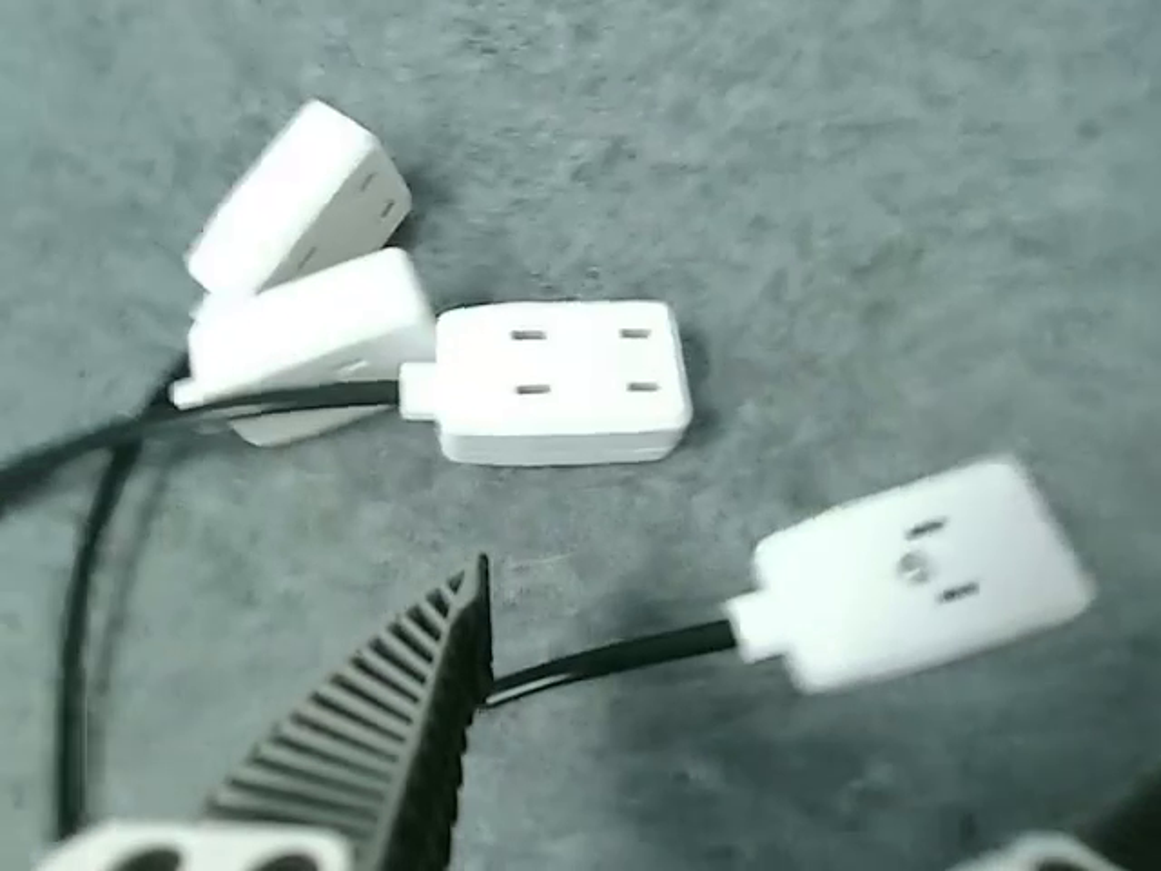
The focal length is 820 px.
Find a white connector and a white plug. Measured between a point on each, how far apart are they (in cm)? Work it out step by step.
White connector: at (323, 198), depth ~ 18.4 cm
White plug: at (530, 381), depth ~ 16.5 cm
Offset across the image ~ 6.4 cm
Depth offset = 18.4 - 16.5 = 1.9 cm
Total distance = sqrt(offset across the image**2 + depth offset**2) = sqrt(6.4**2 + 1.9**2) = 6.7 cm
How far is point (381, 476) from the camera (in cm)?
18.8
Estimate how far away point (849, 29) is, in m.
0.228
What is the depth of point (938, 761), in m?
0.150
